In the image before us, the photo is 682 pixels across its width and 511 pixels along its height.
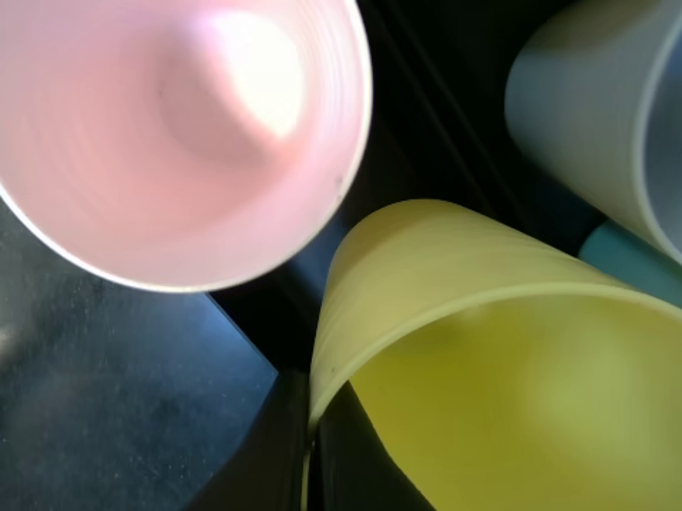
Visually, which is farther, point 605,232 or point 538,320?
point 605,232

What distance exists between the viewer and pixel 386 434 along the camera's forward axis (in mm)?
133

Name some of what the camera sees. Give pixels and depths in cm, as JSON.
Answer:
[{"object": "pink cup", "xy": [161, 135], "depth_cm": 14.3}, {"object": "tilted yellow cup", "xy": [524, 372], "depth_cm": 14.3}]

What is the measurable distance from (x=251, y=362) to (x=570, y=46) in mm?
162

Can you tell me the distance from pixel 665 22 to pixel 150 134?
129 millimetres

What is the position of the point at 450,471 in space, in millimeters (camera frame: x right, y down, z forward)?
(30, 60, 130)

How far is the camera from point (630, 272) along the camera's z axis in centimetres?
17.2

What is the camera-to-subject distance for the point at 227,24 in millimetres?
147

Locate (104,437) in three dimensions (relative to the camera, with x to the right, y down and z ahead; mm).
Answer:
(-114, 88, 209)

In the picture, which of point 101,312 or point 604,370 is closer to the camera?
point 604,370

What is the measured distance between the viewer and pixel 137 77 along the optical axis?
134 millimetres

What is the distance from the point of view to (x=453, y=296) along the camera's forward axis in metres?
0.079

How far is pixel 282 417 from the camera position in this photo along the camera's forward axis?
7.8cm

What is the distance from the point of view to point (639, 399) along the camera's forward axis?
0.113m

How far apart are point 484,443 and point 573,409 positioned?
26 mm

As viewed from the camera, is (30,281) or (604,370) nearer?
(604,370)

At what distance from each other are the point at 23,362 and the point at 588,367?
0.217m

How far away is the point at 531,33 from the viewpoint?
6.43 inches
